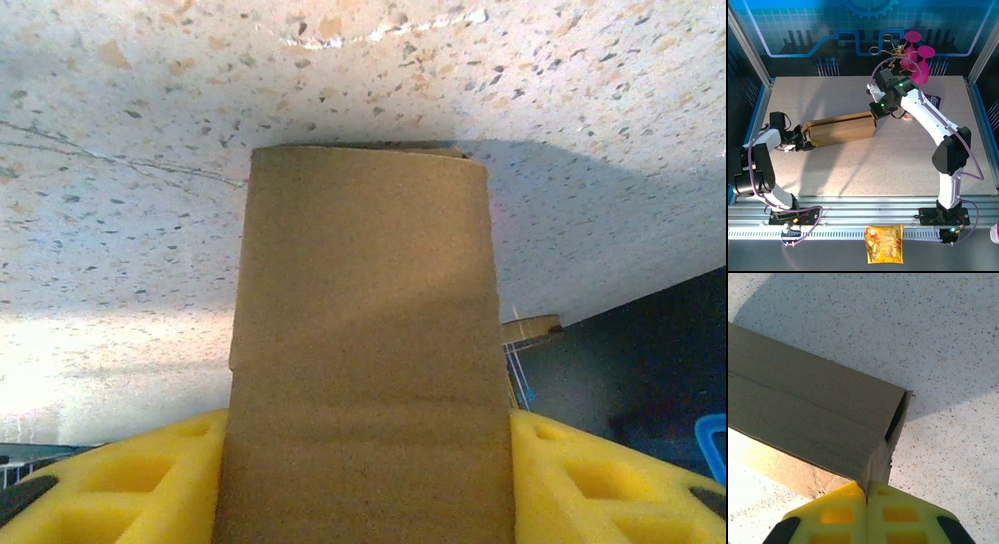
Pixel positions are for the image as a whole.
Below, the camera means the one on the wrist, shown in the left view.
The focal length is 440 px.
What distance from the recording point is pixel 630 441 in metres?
0.57

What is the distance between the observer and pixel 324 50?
0.256 ft

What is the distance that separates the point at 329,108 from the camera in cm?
9.3

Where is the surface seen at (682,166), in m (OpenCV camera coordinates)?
(0.123, -0.040, 0.168)

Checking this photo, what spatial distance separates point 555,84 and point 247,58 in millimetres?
70

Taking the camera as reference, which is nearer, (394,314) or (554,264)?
(394,314)

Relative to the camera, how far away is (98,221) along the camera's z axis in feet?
0.37

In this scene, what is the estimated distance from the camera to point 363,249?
8.5cm

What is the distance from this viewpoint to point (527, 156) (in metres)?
0.13

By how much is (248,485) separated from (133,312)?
0.13 m

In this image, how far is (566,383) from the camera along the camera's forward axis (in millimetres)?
662

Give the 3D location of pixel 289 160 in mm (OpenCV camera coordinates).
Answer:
(-15, -23, 90)

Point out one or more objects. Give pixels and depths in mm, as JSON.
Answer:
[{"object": "cardboard", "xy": [363, 362], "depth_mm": 81}]

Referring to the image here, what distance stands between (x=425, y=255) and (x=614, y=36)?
0.202 feet

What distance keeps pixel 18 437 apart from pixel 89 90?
20.24 inches

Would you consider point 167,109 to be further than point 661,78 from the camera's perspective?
No

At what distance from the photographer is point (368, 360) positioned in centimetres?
8.1

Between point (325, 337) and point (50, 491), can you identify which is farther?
point (325, 337)
